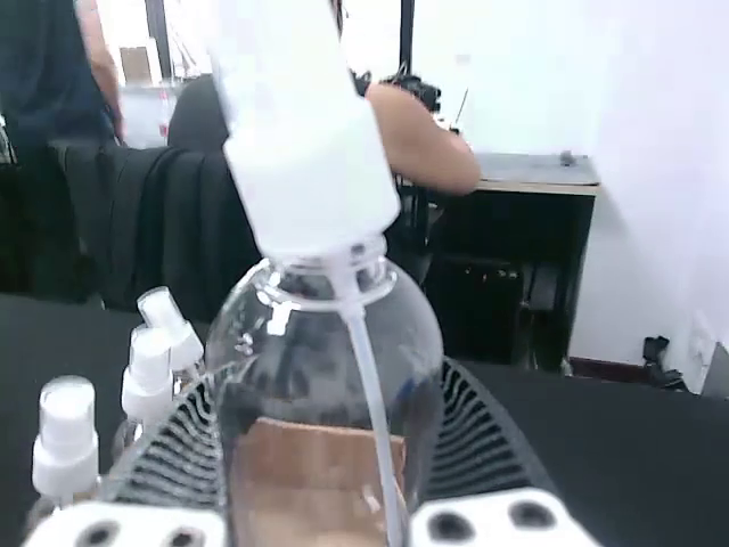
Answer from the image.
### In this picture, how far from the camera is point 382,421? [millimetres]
99 mm

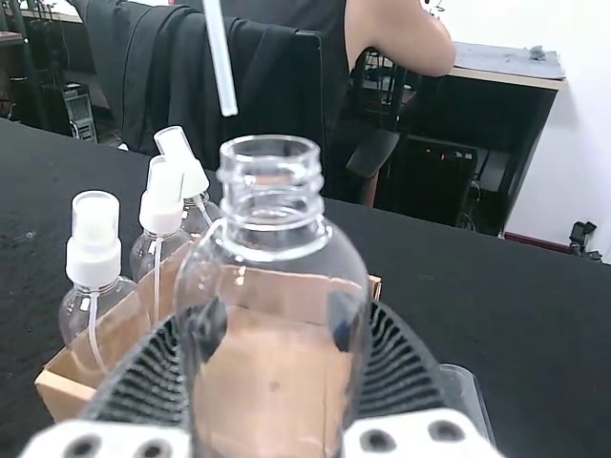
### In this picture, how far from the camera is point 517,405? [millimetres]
272 mm

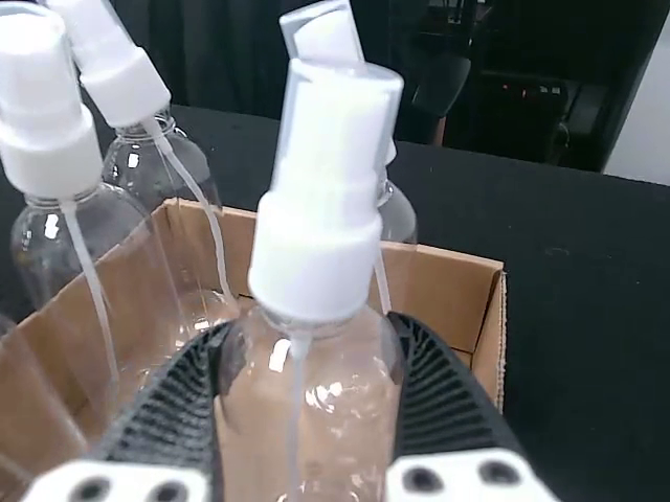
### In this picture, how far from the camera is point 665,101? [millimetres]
1228 mm

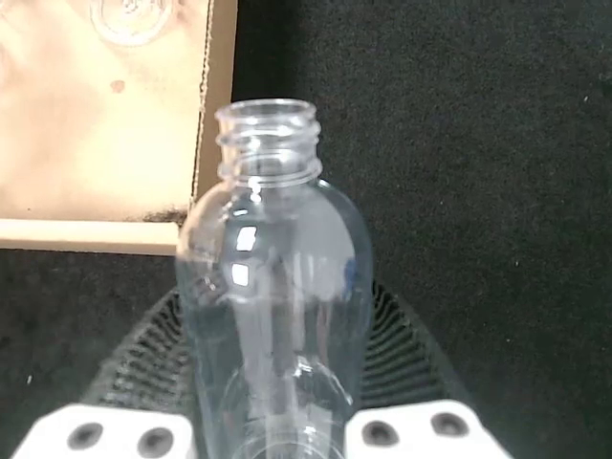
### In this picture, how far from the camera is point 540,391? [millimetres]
167 mm

